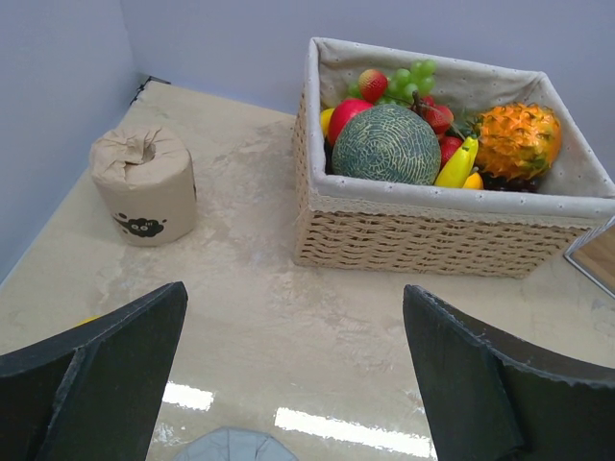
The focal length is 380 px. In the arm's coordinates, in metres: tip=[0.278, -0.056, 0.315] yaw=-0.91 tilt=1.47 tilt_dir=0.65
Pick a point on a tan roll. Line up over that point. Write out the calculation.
Tan roll: pixel (144, 185)
Where the gripper would land: (256, 422)
Offset right in the picture ≈ -0.141 m
Offset up in the picture ≈ 0.206 m
Picture right, in the arm's axes = (cos(yaw), sin(yaw)) = (cos(-0.91), sin(-0.91)) = (0.614, -0.790)
Picture up, in the arm's axes = (-sin(yaw), cos(yaw)) = (0.790, 0.614)
Move = offset right × picture right + offset up × picture up = -0.141 × (0.614, -0.790) + 0.206 × (0.790, 0.614) = (0.076, 0.238) m
Target = tip + move = (0.278, -0.056) + (0.076, 0.238) = (0.354, 0.182) m
Distance to move = √(0.076² + 0.238²) = 0.250 m
Already lined up (within 0.02 m)? 0.250 ≥ 0.02, so no
